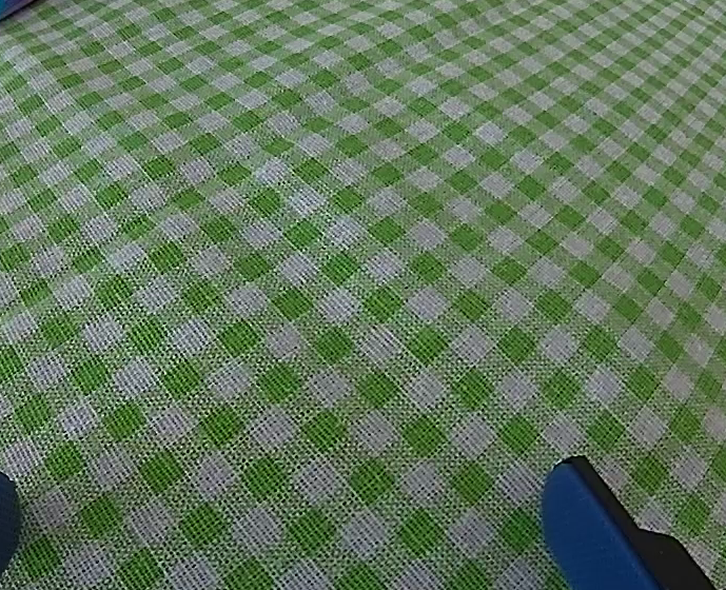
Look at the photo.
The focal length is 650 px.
(1) What is the depth value of the point at column 174, row 21?
Solution: about 19.2 cm
(2) Compare the depth of the point at column 665, row 361 and the point at column 411, row 44. Which is farther?
Solution: the point at column 411, row 44
(3) Could you figure out which of the point at column 205, row 352 and the point at column 719, row 172 is farther away?
Solution: the point at column 719, row 172
